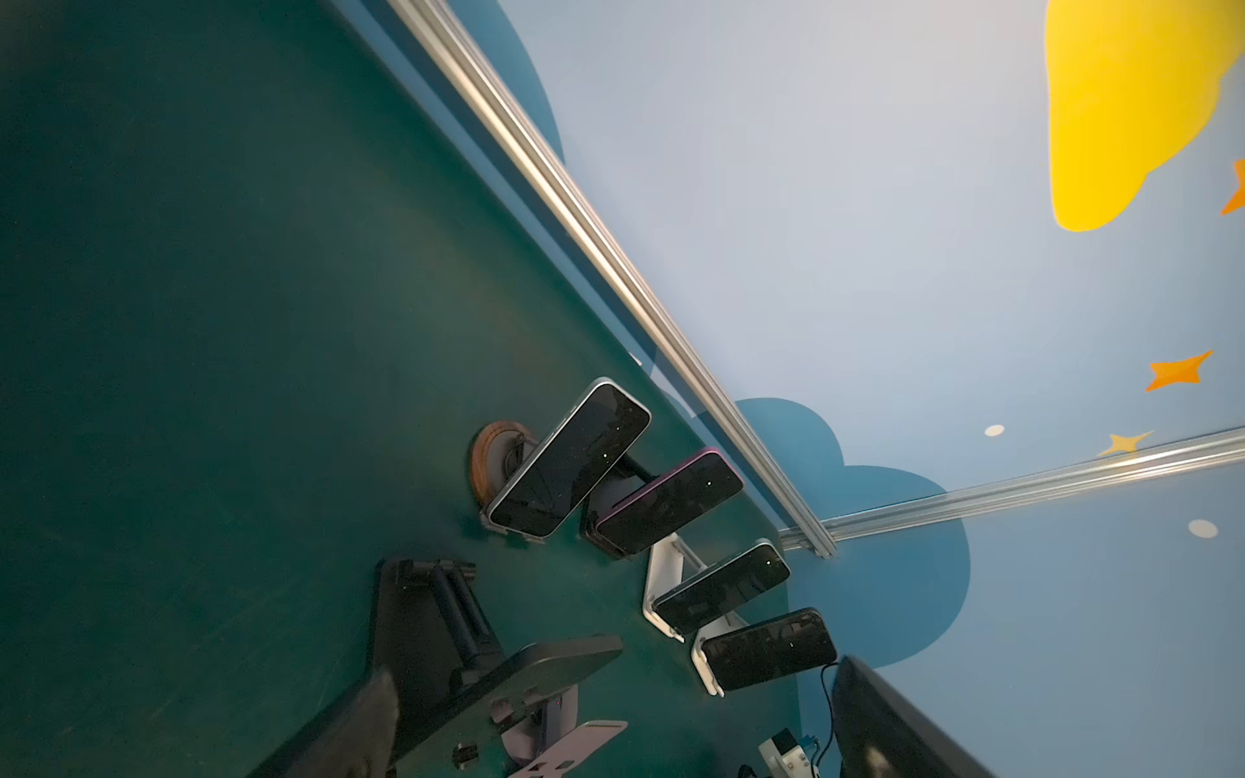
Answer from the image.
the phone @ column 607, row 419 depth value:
33.3cm
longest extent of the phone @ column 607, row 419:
14.4cm
